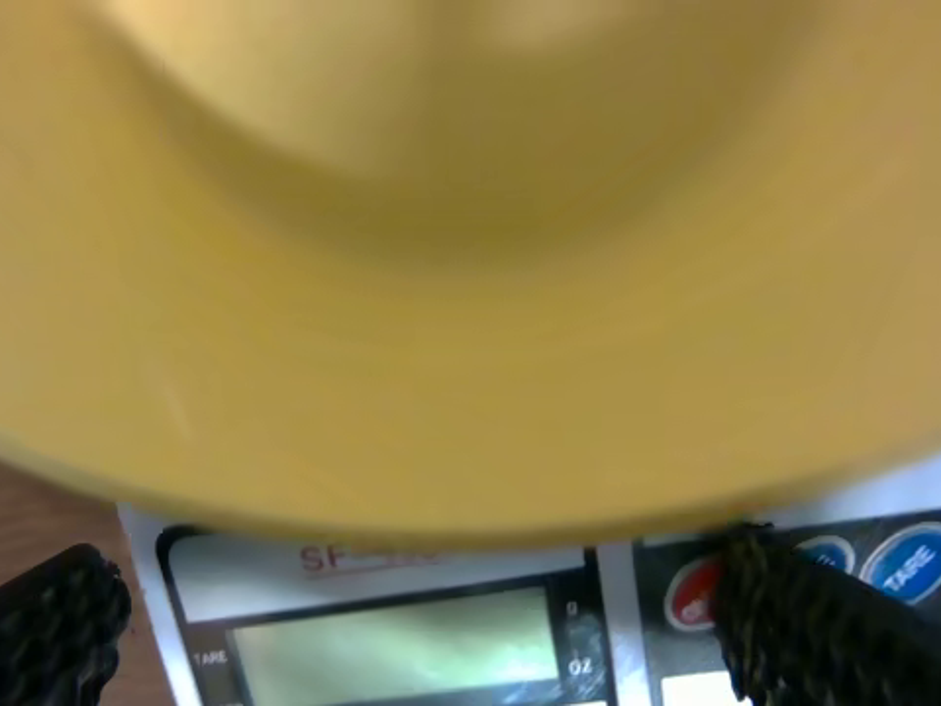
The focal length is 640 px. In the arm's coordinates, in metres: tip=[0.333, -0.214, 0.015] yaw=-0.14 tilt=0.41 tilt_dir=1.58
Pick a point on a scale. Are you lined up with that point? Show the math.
Scale: at (396, 575)
Spot straight below the gripper: (415, 568)
Gap right in the picture ≈ -0.003 m
Gap up in the picture ≈ -0.001 m
Picture right, in the arm's axes = (cos(yaw), sin(yaw)) = (cos(-0.14), sin(-0.14)) = (0.990, -0.140)
Picture up, in the arm's axes = (-sin(yaw), cos(yaw)) = (0.140, 0.990)
Move = gap right · picture right + gap up · picture up = -0.003 · (0.990, -0.140) + (-0.001) · (0.140, 0.990) = (-0.003, -0.001) m
Goal = tip + move = (0.333, -0.214) + (-0.003, -0.001) = (0.330, -0.215) m
Distance to move = √((-0.003)² + (-0.001)²) = 0.003 m
Lined up (within 0.02 m)? 0.003 < 0.02, so yes
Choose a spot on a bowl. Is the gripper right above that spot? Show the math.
Bowl: at (414, 295)
Spot straight below the gripper: (415, 568)
Gap right in the picture ≈ 0.001 m
Gap up in the picture ≈ 0.042 m
Picture right, in the arm's axes = (cos(yaw), sin(yaw)) = (cos(-0.14), sin(-0.14)) = (0.990, -0.140)
Picture up, in the arm's axes = (-sin(yaw), cos(yaw)) = (0.140, 0.990)
Move = gap right · picture right + gap up · picture up = 0.001 · (0.990, -0.140) + 0.042 · (0.140, 0.990) = (0.007, 0.041) m
Goal = tip + move = (0.333, -0.214) + (0.007, 0.041) = (0.340, -0.173) m
Distance to move = √(0.007² + 0.041²) = 0.042 m
Lined up (within 0.02 m)? 0.042 ≥ 0.02, so no
